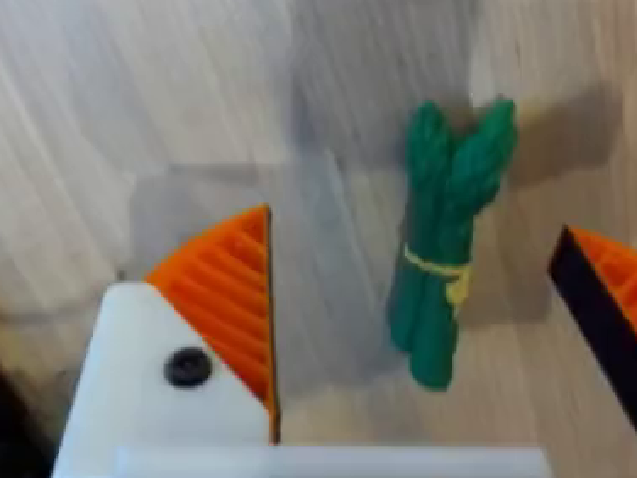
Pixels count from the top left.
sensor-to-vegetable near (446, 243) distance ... 8.3 inches
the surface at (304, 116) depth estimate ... 8.2 inches
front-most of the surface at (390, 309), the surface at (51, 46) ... the surface at (51, 46)
